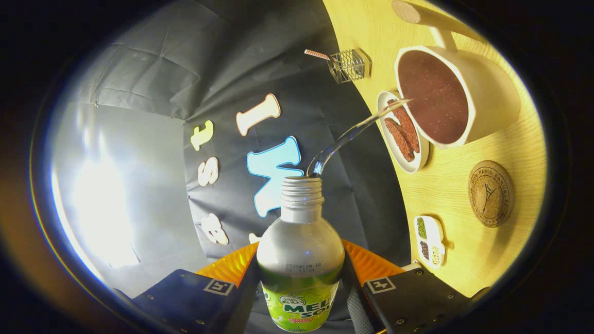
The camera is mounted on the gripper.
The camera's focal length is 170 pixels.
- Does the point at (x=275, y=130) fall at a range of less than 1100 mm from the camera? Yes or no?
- yes
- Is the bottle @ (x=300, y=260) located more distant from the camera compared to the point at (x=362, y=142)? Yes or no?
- no
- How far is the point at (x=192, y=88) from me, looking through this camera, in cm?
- about 81.4 cm
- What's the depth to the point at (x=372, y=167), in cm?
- about 55.0 cm
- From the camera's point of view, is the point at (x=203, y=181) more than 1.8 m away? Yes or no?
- no
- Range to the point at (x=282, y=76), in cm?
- about 79.4 cm
